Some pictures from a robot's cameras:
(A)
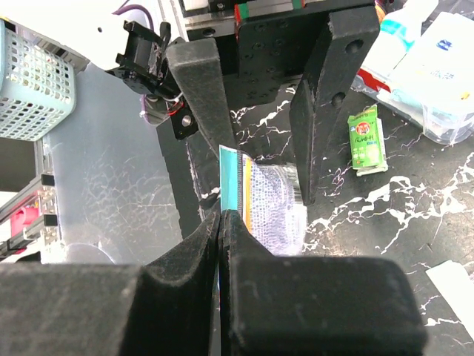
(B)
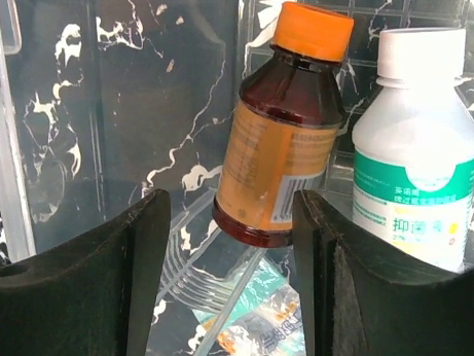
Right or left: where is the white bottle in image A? Right.
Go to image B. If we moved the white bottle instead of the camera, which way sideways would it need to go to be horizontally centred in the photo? Left.
